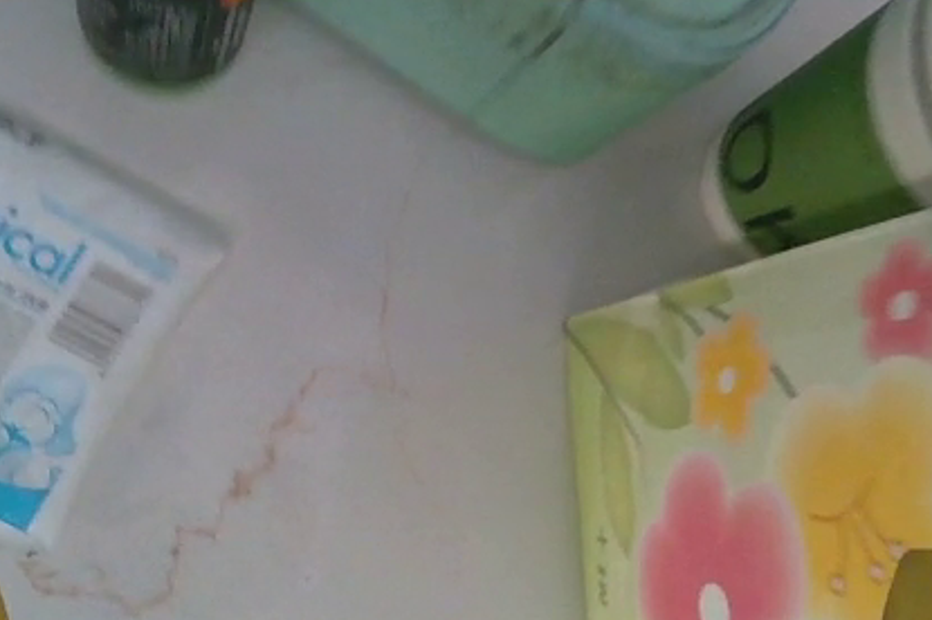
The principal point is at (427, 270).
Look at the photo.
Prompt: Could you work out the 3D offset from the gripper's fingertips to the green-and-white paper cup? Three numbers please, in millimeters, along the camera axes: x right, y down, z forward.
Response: 118, -79, 157

